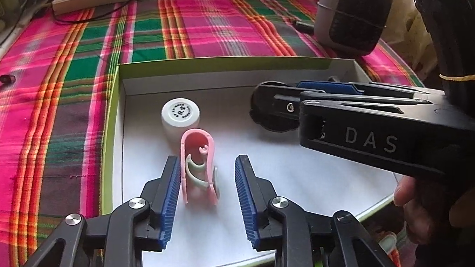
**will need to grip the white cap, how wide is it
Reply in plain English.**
Measured across, the white cap comes to 3 cm.

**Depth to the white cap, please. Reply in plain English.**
The depth of the white cap is 15 cm.

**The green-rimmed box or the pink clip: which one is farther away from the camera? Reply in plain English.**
Of the green-rimmed box and the pink clip, the camera is farther from the pink clip.

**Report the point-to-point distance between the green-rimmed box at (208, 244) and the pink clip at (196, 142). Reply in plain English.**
Straight-line distance, the green-rimmed box at (208, 244) to the pink clip at (196, 142): 7 cm.

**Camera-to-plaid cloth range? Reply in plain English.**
From the lens, the plaid cloth is about 13 cm away.

